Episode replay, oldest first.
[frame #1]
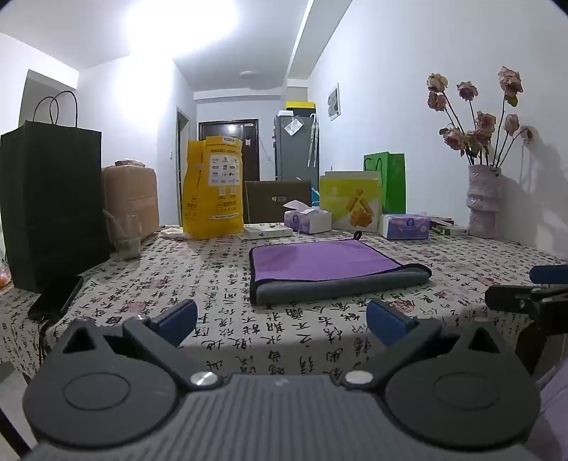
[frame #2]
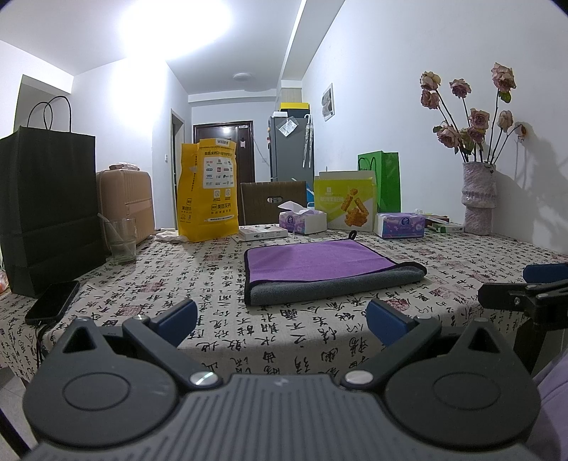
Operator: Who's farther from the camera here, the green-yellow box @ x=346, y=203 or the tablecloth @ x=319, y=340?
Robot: The green-yellow box.
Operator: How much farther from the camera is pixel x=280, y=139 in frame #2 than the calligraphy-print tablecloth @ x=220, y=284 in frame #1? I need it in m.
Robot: 2.894 m.
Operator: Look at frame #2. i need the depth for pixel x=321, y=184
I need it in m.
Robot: 0.874 m.
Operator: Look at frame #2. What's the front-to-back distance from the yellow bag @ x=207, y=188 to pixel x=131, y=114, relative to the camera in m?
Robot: 1.794 m.
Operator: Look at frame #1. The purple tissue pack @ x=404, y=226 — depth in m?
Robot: 0.686 m.
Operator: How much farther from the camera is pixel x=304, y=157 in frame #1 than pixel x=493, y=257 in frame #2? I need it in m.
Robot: 2.915 m.
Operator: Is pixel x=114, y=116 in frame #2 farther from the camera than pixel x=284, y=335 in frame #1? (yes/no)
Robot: Yes.
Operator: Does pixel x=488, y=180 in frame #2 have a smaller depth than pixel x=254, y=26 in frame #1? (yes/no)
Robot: Yes.
